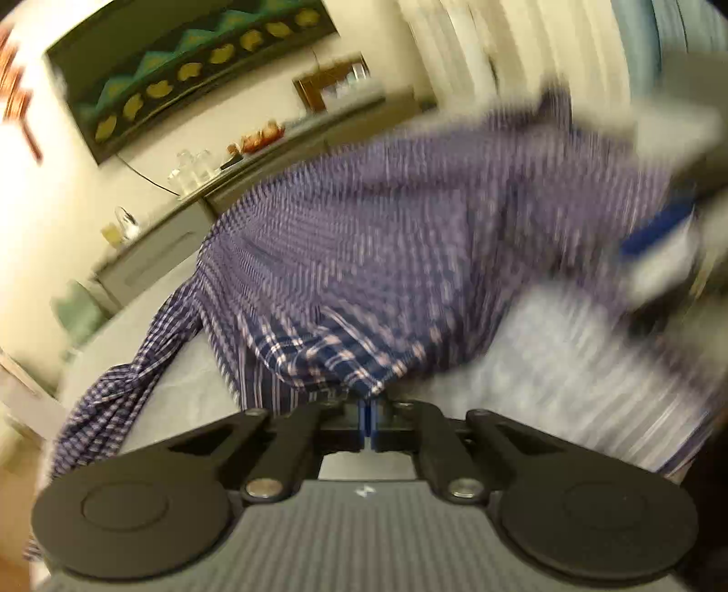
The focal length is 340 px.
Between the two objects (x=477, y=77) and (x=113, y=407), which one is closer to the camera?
(x=113, y=407)

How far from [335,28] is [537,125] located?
157.1cm

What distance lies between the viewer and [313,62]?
4.710 feet

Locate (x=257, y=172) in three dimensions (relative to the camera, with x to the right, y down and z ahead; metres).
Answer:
(-0.485, -0.587, 1.321)

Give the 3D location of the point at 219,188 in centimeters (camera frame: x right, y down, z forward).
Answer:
(-65.3, -52.1, 130.1)

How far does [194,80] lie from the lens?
45.91 inches

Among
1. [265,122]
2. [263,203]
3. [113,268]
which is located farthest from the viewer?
[265,122]

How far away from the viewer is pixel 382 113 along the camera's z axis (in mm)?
1420

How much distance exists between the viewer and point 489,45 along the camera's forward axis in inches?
51.24

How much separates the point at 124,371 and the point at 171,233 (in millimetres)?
1199

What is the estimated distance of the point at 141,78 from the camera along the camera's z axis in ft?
3.343

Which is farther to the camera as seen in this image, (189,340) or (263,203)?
(263,203)

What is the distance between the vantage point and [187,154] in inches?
52.96

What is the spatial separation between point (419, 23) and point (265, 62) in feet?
2.665

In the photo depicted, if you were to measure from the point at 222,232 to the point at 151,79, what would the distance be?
4.372 ft

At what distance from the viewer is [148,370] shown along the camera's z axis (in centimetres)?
31.0

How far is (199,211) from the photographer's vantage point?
4.242ft

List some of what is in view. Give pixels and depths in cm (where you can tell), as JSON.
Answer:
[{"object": "dark painting", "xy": [191, 68], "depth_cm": 112.7}, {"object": "long counter", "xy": [150, 255], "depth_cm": 126.7}, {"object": "grey table", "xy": [182, 364]}]
